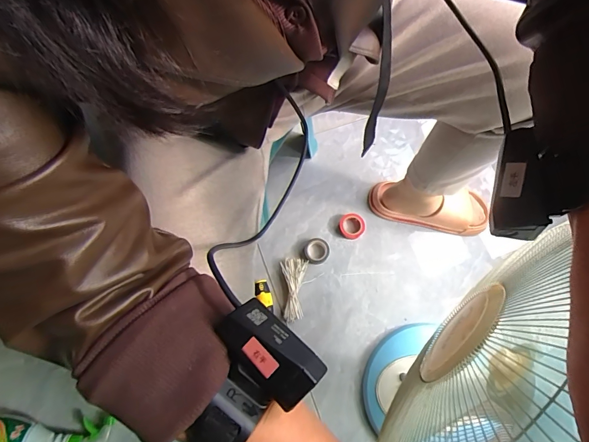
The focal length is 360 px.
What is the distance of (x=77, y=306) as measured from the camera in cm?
22.6

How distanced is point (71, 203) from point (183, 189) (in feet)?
0.502

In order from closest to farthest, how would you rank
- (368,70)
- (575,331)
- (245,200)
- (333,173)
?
(575,331)
(245,200)
(368,70)
(333,173)

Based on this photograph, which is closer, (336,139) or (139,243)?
(139,243)

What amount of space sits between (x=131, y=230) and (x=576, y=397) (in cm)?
27.9

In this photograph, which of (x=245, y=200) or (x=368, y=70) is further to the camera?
(x=368, y=70)

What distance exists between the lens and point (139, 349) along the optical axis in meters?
0.228

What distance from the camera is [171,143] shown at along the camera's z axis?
380 millimetres

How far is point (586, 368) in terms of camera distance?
0.615ft

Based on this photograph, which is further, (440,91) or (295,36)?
(440,91)

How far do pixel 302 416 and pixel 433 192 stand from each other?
0.533m

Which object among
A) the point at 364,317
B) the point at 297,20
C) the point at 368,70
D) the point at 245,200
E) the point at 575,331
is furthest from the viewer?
the point at 364,317

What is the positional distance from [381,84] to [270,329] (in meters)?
0.340

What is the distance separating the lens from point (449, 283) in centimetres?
78.6

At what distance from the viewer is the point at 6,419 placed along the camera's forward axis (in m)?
0.694

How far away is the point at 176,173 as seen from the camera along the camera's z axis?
1.196 ft

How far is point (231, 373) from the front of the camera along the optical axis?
0.791 ft

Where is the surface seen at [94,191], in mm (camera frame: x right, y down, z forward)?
(-116, -17, 218)

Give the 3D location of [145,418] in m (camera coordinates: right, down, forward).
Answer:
(-0.090, 0.120, 0.231)

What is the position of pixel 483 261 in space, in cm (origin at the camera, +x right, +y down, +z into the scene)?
(42.3, 8.9, 79.5)

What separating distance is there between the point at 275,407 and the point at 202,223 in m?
0.178

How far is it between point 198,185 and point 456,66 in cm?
33.3

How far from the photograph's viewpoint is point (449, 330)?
423mm
